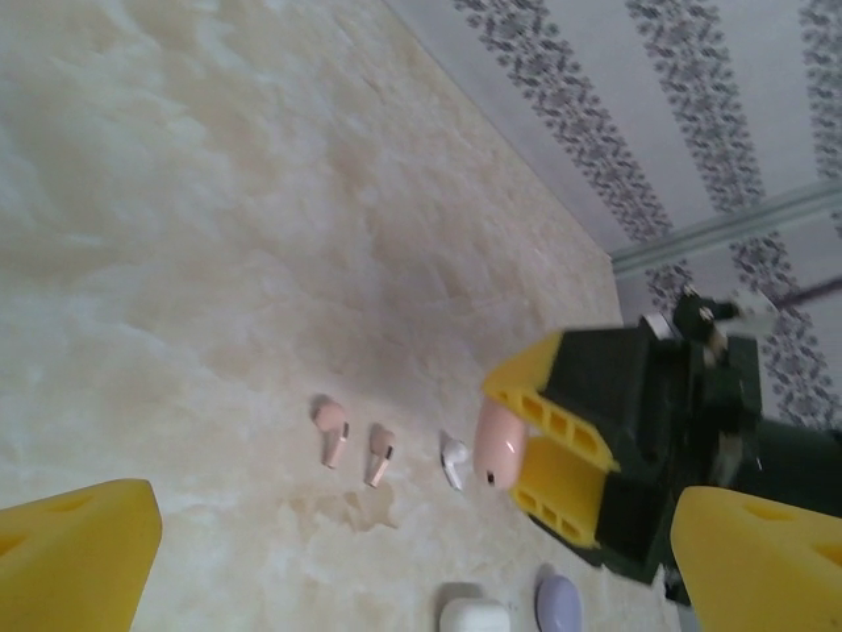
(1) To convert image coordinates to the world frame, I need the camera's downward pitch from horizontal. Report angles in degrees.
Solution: 33°
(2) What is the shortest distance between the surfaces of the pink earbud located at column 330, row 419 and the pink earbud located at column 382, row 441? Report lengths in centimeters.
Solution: 2.0 cm
